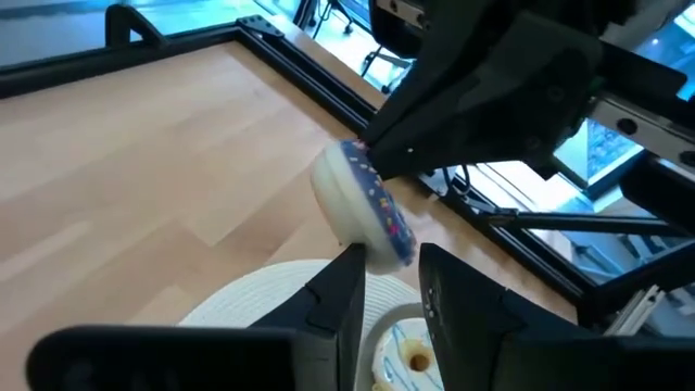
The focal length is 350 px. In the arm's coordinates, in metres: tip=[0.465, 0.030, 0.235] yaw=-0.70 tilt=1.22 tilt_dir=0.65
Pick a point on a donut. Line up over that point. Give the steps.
Donut: at (364, 206)
Going straight down, the gripper lands at: (383, 259)
Offset right in the picture ~ -0.011 m
Offset up in the picture ~ 0.010 m
Picture right, in the arm's axes = (cos(yaw), sin(yaw)) = (cos(-0.70), sin(-0.70)) = (0.765, -0.644)
Picture up, in the arm's axes = (-sin(yaw), cos(yaw)) = (0.644, 0.765)
Move = offset right * picture right + offset up * picture up = -0.011 * (0.765, -0.644) + 0.010 * (0.644, 0.765) = (-0.002, 0.015) m
New position = tip + move = (0.465, 0.030) + (-0.002, 0.015) = (0.463, 0.045) m
Distance to move = sqrt((-0.002)**2 + 0.015**2) = 0.015 m
Already lined up (within 0.02 m)? 0.015 < 0.02, so yes
